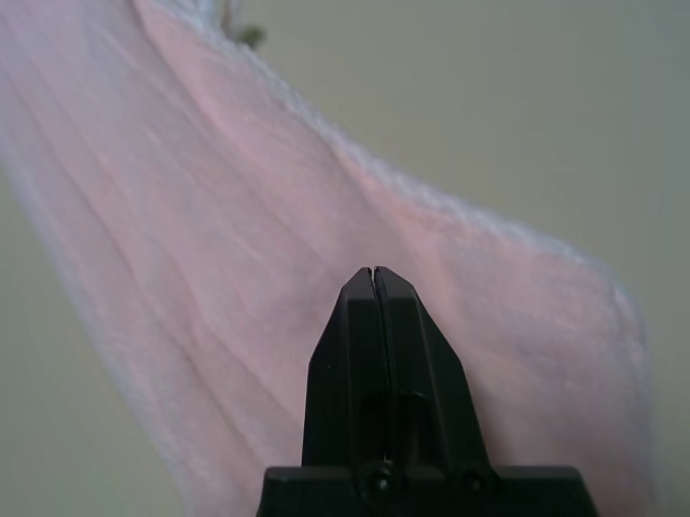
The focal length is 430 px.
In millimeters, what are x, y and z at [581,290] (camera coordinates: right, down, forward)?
(101, 13, 174)

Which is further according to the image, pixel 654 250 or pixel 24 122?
pixel 24 122

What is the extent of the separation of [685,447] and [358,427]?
11.0 centimetres

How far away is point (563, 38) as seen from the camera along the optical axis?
203 millimetres

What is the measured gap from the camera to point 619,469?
5.79 inches

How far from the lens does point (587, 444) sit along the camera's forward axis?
0.153 meters

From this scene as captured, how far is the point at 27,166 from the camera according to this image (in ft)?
0.673

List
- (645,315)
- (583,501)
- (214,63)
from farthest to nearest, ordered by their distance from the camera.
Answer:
(214,63) → (645,315) → (583,501)

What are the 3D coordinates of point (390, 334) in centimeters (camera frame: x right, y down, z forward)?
(1.4, 2.1, 11.7)

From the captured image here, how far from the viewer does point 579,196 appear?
16.8cm

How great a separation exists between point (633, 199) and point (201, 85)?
199mm

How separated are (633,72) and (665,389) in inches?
5.53

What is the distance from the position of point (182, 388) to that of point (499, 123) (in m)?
0.180

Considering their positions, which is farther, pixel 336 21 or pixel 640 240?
pixel 336 21

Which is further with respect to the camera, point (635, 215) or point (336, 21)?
point (336, 21)

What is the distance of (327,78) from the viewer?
21.0 centimetres

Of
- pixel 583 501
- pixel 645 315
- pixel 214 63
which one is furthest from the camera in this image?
pixel 214 63

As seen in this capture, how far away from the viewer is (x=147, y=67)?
218 mm

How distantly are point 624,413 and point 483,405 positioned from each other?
0.051 meters

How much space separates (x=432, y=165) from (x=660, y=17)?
0.451 feet

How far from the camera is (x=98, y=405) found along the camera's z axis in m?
0.154

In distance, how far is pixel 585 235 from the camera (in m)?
0.161

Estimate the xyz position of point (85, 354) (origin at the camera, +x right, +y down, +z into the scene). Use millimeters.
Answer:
(-99, 38, 164)
